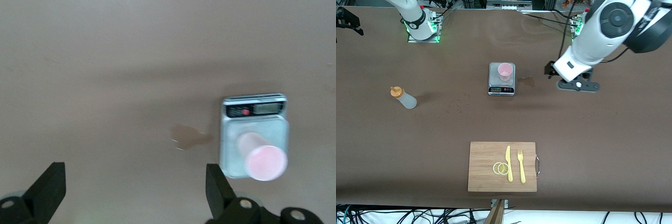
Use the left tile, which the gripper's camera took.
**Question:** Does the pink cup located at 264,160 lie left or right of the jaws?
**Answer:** right

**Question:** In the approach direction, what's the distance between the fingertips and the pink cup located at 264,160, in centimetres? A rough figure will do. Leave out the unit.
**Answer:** 28

